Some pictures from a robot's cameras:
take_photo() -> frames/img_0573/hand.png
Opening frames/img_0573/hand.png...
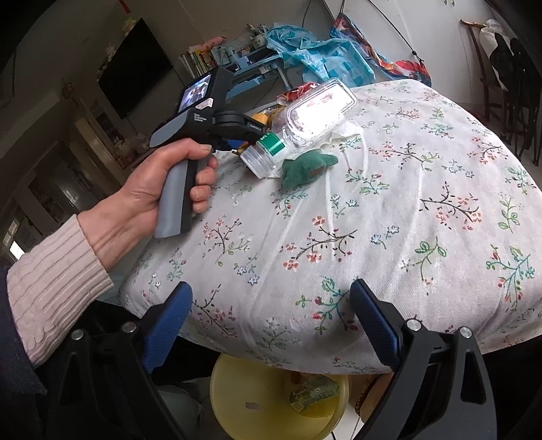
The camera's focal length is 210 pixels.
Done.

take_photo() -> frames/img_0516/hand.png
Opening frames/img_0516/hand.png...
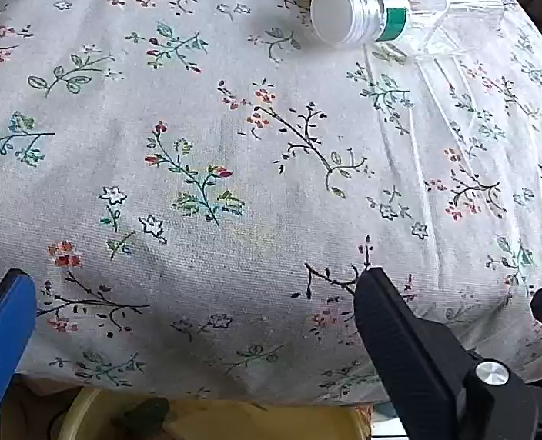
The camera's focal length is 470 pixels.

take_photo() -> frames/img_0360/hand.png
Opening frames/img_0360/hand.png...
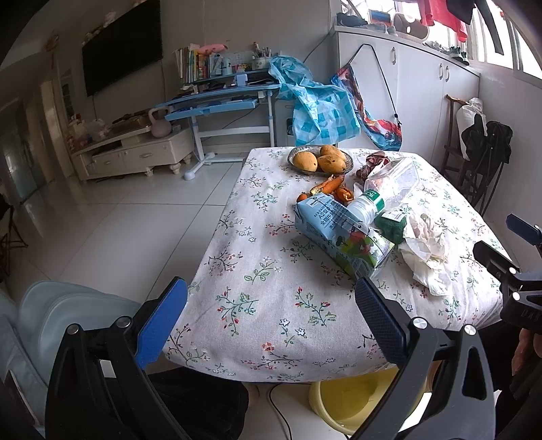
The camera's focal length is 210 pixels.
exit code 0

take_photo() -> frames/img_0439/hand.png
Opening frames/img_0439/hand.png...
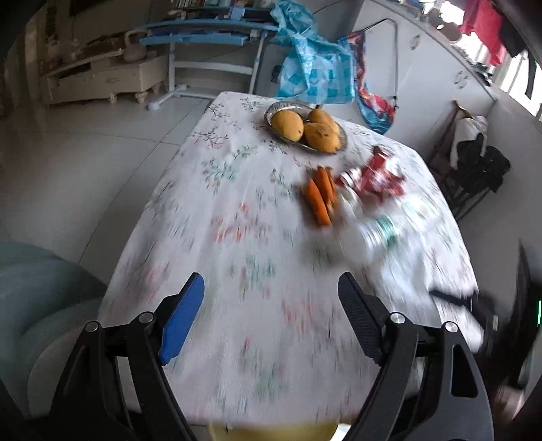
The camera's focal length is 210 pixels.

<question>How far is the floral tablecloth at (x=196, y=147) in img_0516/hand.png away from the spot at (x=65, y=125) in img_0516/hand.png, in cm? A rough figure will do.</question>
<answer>About 6 centimetres</answer>
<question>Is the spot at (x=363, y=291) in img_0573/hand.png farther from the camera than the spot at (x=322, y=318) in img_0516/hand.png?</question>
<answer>No</answer>
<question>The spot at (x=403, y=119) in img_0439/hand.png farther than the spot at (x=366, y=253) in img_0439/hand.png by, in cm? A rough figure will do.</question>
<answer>About 89 centimetres</answer>
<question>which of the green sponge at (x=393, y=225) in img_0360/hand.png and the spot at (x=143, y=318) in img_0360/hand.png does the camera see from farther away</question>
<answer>The green sponge at (x=393, y=225) in img_0360/hand.png</answer>
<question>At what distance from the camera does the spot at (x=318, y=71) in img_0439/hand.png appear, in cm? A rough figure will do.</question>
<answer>About 87 centimetres</answer>
